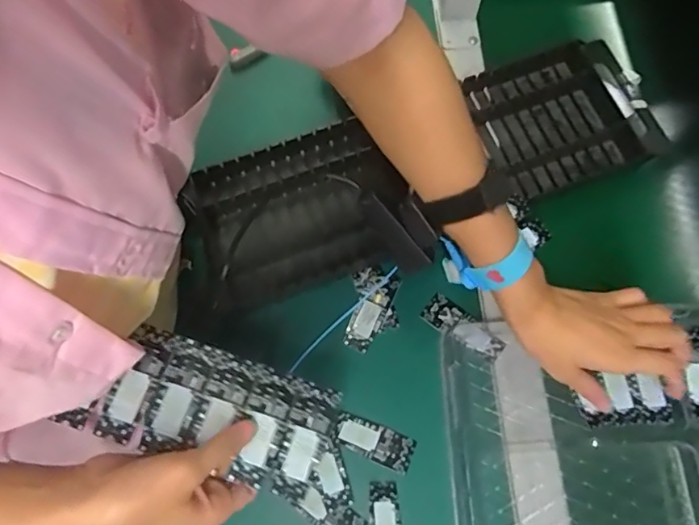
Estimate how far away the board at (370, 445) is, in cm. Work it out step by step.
Edge pixels: (336, 424), (411, 457)
Actual size: about 6.8 cm
Size in the image = sqrt((411 - 336)^2 + (457 - 424)^2) = 82 px
Focal length: about 520 px
Depth = focal length * actual size / size in the image = 520 * 6.8 / 82 = 43.1 cm
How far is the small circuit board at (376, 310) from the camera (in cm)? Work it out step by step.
Edge pixels: (377, 267), (364, 352)
Actual size: about 7.7 cm
Size in the image = sqrt((377 - 364)^2 + (352 - 267)^2) = 86 px
Depth = focal length * actual size / size in the image = 520 * 7.7 / 86 = 46.6 cm
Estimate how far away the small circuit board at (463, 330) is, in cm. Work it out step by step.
Edge pixels: (427, 304), (498, 354)
Actual size: about 7.6 cm
Size in the image = sqrt((498 - 427)^2 + (354 - 304)^2) = 87 px
Depth = focal length * actual size / size in the image = 520 * 7.6 / 87 = 45.4 cm
